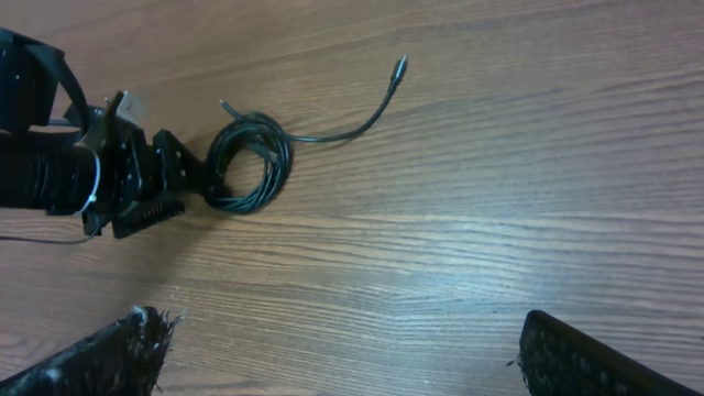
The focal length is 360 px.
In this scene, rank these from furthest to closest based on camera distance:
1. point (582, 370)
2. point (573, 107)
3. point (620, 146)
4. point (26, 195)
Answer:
point (573, 107) > point (620, 146) > point (26, 195) > point (582, 370)

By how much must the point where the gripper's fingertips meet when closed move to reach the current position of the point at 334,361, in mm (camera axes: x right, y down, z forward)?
(-12, 114, 227)

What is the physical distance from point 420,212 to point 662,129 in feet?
0.675

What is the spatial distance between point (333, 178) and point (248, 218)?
0.109 m

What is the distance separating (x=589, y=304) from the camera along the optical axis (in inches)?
10.57

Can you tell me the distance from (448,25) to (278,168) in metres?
0.242

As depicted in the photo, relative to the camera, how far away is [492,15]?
14.65 inches

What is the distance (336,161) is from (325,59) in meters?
0.138

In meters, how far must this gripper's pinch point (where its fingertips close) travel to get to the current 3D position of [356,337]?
0.245

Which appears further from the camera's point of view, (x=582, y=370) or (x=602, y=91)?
(x=602, y=91)

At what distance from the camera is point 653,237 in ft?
0.876

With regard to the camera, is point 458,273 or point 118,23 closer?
point 458,273

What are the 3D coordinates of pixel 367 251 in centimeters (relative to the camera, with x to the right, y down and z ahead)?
(1.8, 5.3, 34.2)

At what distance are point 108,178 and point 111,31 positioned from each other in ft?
1.562

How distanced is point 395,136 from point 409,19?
0.150 metres

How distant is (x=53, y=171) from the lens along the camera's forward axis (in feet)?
0.891

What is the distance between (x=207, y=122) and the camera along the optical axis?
472 millimetres

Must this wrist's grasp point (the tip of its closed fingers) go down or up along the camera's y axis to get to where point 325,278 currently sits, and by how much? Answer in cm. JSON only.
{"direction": "down", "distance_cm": 4.6}

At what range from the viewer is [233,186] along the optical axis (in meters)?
0.423

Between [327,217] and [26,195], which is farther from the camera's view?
[327,217]

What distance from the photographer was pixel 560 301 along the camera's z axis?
0.903 feet

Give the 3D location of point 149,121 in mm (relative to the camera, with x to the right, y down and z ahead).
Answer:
(-290, -109, 515)

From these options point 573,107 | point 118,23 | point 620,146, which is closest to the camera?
point 620,146

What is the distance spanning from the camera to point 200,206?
432mm

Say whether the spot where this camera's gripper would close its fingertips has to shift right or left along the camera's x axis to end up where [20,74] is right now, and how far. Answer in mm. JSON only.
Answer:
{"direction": "left", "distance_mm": 220}

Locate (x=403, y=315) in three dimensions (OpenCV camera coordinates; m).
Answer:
(0.048, 0.104, 0.313)

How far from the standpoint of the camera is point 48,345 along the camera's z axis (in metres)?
0.449
